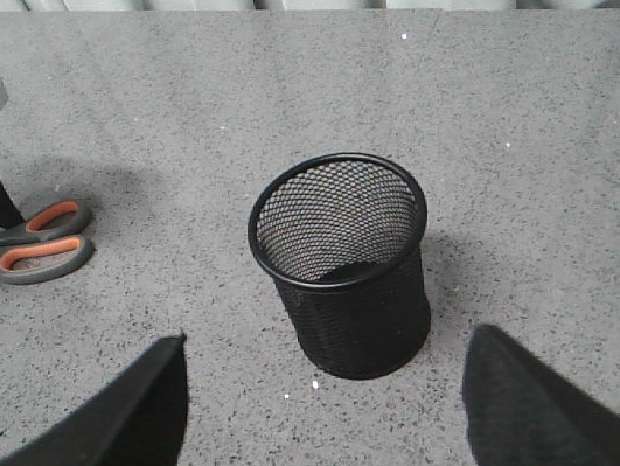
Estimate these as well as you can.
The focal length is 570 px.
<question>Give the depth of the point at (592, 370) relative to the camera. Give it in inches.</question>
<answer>11.8 inches.</answer>
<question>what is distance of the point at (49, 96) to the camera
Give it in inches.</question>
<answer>About 24.1 inches.</answer>
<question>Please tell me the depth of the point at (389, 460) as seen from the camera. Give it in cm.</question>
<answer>It's about 29.2 centimetres away.</answer>
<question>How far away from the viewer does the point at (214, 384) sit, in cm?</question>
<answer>Roughly 34.1 centimetres from the viewpoint.</answer>
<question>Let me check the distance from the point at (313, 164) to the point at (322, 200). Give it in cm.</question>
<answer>Estimated: 2.6 centimetres.</answer>
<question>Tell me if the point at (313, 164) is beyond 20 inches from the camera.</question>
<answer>no</answer>
